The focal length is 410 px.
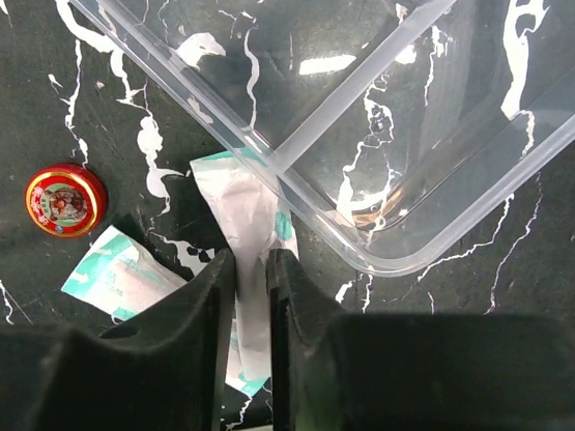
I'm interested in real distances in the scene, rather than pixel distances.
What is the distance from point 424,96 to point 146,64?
0.307 ft

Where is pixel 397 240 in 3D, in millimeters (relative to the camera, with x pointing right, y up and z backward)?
(42, -10, -158)

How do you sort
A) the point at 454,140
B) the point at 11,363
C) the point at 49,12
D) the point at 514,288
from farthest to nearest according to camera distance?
the point at 514,288 > the point at 454,140 > the point at 49,12 > the point at 11,363

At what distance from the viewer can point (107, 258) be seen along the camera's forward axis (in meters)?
0.148

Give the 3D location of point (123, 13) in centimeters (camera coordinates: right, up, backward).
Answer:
(-5.1, 6.3, -12.4)

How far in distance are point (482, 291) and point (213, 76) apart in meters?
0.134

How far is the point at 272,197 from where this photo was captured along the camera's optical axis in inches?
5.58

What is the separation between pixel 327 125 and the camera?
5.54 inches

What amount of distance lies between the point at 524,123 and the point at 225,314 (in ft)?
0.404

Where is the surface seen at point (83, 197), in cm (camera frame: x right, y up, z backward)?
(-6.9, 0.6, -13.5)

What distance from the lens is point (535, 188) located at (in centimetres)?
15.5

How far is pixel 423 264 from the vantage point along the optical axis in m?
0.136

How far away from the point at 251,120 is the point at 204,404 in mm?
95

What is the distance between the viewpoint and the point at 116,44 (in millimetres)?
127

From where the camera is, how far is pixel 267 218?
14.2 centimetres

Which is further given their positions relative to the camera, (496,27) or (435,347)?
(496,27)

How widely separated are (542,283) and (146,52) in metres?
0.175

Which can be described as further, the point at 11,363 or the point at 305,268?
the point at 305,268

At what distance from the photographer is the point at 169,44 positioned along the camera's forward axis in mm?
128

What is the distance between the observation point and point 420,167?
0.149 meters

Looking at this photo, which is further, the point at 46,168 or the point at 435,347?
the point at 46,168

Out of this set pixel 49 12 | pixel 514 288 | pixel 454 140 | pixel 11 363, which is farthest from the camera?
pixel 514 288

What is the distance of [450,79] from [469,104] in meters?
0.012
